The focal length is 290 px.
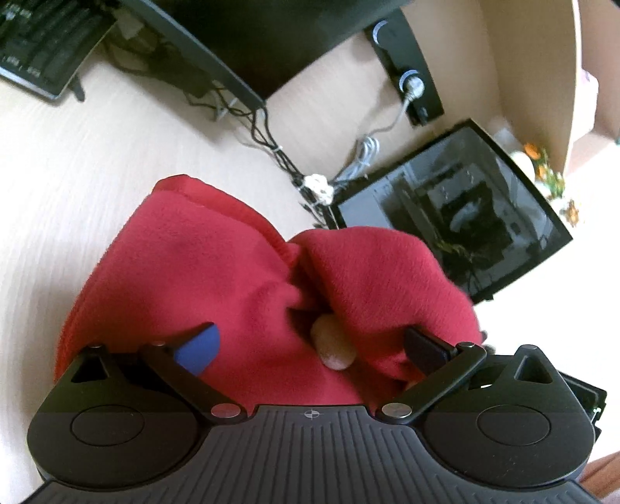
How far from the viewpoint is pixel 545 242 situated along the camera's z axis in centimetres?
38.0

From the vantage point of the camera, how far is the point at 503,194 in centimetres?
46.1

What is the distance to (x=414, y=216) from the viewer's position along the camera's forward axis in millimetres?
575

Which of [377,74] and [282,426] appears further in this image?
[377,74]

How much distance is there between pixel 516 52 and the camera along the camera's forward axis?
0.377 m

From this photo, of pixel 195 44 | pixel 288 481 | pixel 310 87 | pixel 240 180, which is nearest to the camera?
pixel 288 481

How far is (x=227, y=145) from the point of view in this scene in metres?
0.406

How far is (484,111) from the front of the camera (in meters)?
0.597

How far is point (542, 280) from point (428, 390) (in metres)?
0.643

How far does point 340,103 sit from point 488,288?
449mm

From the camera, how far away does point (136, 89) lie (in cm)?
25.8

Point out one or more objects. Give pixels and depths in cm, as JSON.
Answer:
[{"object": "pale worktop", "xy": [70, 186], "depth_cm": 14.6}]

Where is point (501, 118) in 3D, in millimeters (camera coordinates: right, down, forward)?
(532, -384, 617)

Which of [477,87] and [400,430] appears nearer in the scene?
[400,430]

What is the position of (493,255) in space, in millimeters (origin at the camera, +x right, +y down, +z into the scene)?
(329, 0, 453)

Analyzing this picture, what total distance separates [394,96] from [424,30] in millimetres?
172

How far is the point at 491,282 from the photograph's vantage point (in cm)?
43.7

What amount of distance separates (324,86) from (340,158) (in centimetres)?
19.3
